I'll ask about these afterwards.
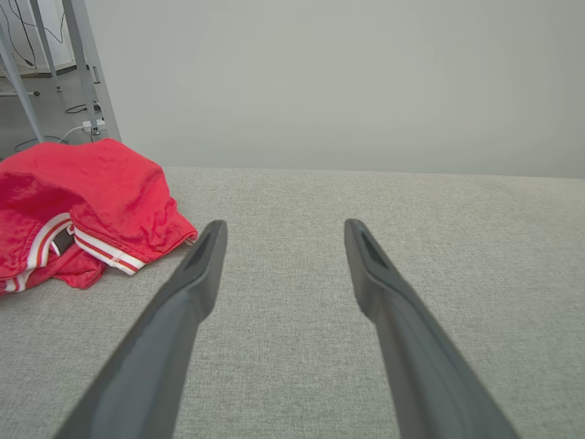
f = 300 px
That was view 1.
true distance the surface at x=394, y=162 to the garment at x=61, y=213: 627mm
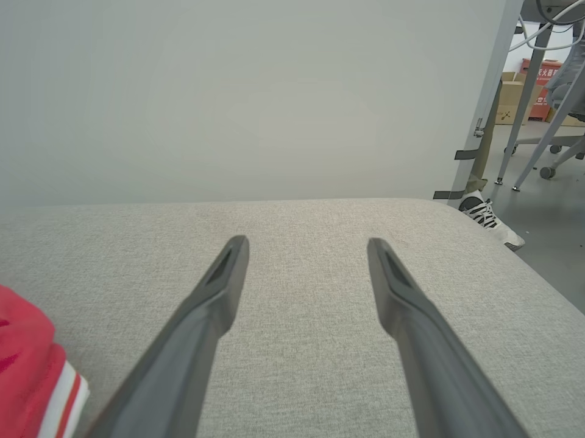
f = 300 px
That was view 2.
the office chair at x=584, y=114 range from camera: 1398mm
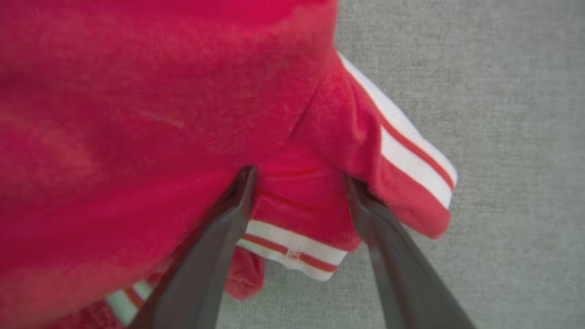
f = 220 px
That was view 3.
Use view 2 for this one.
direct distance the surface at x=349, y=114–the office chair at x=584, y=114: 1615mm
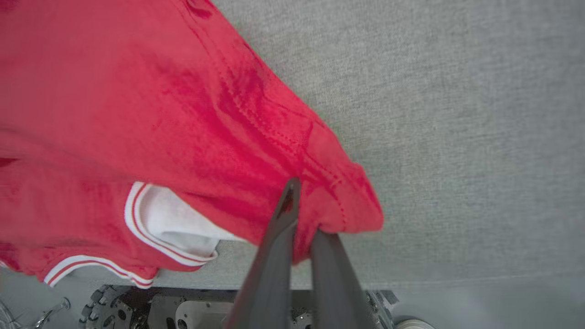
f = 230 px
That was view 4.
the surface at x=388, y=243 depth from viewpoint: 130mm
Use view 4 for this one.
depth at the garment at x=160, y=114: 129mm
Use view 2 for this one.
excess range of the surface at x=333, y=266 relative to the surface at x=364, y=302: 42mm
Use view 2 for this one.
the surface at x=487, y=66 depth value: 516mm
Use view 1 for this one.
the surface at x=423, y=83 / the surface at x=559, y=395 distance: 540mm
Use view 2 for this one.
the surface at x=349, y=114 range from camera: 566mm
